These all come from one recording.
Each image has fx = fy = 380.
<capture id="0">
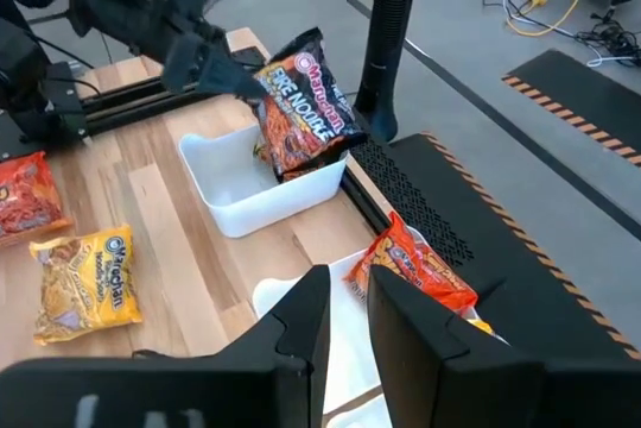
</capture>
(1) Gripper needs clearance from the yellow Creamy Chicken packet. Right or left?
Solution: right
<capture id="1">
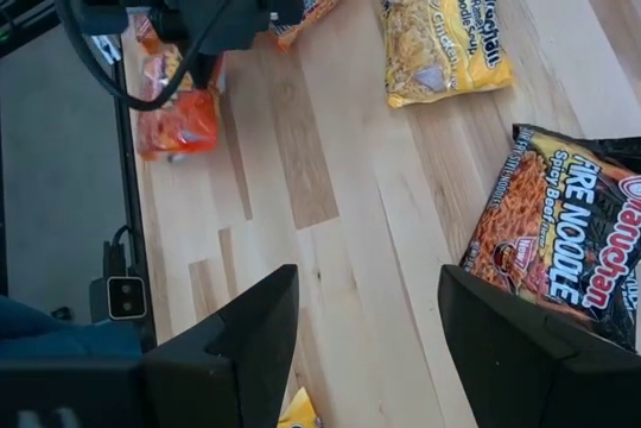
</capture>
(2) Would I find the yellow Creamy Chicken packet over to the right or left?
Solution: right
